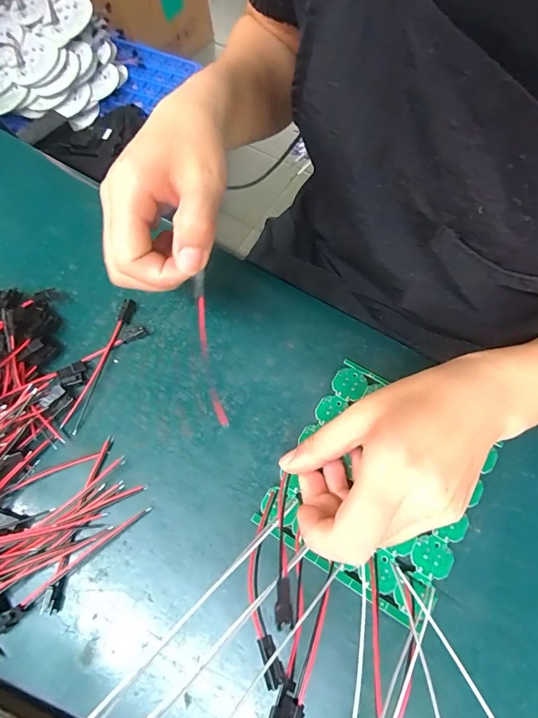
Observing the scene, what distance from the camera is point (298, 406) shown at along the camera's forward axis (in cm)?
26.9

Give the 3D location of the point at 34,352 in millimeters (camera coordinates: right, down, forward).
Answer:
(-163, -5, 274)

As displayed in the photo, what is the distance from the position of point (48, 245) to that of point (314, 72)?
0.808ft

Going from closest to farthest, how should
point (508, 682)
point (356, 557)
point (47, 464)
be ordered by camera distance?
point (356, 557)
point (508, 682)
point (47, 464)

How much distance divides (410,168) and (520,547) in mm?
237

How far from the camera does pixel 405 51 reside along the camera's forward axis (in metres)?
0.195

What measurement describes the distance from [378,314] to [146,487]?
0.261 metres

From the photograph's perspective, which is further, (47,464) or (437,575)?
(47,464)

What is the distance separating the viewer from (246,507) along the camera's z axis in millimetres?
248

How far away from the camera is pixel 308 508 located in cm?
19.7

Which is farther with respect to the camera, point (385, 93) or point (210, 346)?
point (210, 346)

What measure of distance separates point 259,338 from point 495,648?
0.228 m

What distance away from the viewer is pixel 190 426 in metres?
0.267

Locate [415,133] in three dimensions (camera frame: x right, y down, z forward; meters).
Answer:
(0.083, -0.128, 0.223)

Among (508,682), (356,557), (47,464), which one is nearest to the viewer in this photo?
(356,557)

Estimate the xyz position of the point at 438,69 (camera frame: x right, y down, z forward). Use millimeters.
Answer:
(80, -137, 186)

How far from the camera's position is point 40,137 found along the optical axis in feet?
2.649

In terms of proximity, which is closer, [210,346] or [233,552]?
[233,552]

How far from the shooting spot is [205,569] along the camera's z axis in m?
0.236

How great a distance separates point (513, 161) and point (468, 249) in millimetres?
73

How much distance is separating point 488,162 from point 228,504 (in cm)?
24.1

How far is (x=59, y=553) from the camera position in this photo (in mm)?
236

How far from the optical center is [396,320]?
382mm
